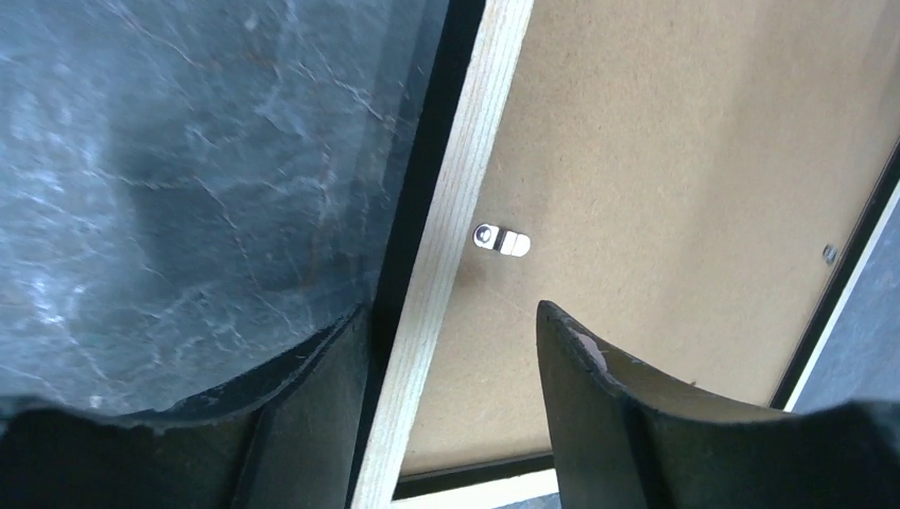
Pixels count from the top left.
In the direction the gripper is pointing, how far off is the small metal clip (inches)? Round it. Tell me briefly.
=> Approx. 1 in.
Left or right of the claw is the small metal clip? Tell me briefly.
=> Right, judging by the image.
